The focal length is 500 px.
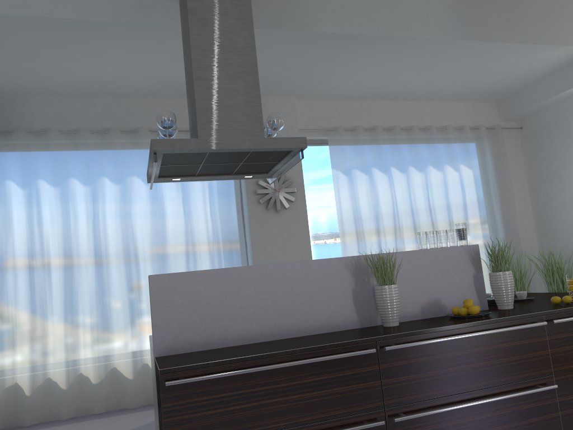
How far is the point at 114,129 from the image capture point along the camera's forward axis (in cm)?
567

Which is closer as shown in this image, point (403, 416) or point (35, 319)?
point (403, 416)

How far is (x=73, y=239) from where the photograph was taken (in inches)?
213

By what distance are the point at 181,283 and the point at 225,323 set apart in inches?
13.6

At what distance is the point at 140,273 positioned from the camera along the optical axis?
18.3 ft

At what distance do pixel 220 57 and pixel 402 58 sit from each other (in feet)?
10.0

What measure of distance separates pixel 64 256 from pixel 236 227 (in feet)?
6.26

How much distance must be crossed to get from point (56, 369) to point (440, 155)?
17.9 feet

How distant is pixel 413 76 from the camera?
6.12m

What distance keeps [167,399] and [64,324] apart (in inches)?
137

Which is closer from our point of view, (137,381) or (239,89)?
(239,89)

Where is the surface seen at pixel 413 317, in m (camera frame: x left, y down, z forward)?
(-0.82, 0.66, 3.19)

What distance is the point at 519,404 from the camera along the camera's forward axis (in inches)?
109

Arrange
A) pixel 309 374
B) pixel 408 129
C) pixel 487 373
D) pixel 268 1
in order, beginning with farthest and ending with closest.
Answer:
1. pixel 408 129
2. pixel 268 1
3. pixel 487 373
4. pixel 309 374

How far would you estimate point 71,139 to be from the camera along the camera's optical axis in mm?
5590

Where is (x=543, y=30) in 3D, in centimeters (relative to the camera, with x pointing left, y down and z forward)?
(-235, -169, 454)

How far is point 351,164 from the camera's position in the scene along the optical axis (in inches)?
258

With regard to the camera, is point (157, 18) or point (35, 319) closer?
point (157, 18)

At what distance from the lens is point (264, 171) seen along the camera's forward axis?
12.6 feet

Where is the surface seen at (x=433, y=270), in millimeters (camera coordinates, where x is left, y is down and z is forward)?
(-973, 365, 3289)

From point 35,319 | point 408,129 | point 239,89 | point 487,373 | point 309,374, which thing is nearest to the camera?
point 309,374

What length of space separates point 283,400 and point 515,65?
17.7ft

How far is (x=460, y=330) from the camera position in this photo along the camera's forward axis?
2.74m
